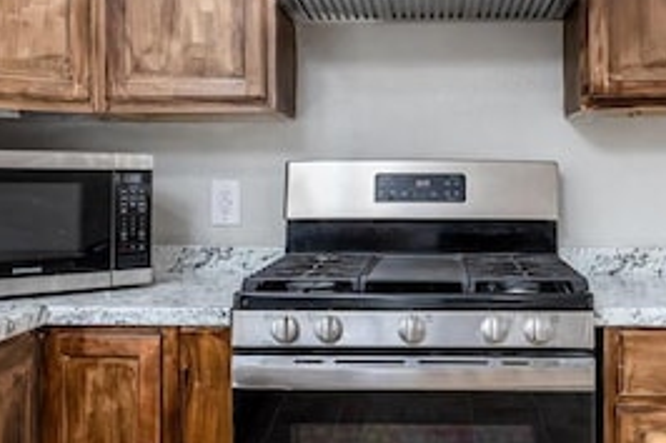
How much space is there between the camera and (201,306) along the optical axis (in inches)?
80.0

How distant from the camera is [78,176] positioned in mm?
2269

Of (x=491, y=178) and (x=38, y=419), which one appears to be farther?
(x=491, y=178)

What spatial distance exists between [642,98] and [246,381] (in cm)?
117

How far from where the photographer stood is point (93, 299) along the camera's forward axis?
217 centimetres

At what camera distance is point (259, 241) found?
8.71 ft

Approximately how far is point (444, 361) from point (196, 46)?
1.03 m

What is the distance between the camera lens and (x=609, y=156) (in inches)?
99.0

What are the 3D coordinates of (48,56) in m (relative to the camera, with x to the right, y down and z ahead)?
(-0.69, -0.41, 2.28)

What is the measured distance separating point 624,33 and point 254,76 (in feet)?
3.06

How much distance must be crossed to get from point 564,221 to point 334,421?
989 millimetres

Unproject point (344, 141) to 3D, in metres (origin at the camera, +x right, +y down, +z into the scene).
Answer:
(0.04, -0.23, 2.62)

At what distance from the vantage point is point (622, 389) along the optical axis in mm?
1914

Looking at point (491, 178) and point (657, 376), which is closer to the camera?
point (657, 376)

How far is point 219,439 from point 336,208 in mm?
761

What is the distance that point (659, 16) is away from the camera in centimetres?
213

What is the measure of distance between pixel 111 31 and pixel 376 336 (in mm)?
1061

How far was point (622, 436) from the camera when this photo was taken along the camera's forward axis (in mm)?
1913

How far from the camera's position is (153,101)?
7.65 ft

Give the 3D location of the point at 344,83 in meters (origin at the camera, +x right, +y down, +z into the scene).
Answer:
(0.04, -0.40, 2.61)

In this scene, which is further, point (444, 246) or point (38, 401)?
point (444, 246)
